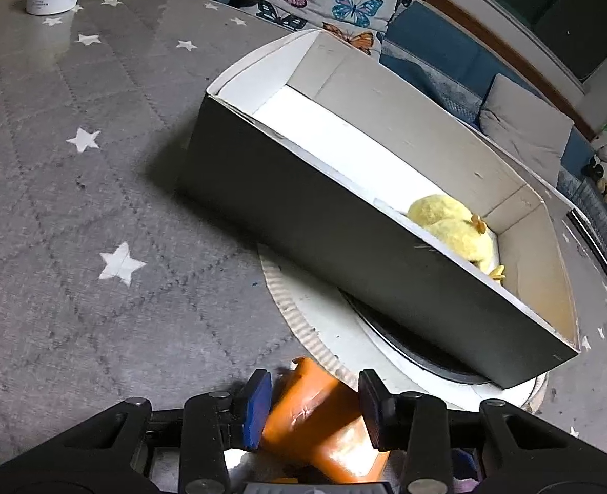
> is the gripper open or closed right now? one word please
open
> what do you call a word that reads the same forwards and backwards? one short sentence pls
a word like that is called a palindrome.
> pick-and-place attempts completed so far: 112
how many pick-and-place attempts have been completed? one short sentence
112 pick-and-place attempts have been completed so far.
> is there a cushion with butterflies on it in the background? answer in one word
yes
> Which one is deeper in the image, the orange pouch at x=319, y=427 or the spot at x=389, y=418?
The orange pouch at x=319, y=427
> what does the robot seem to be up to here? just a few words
putting objects into a box
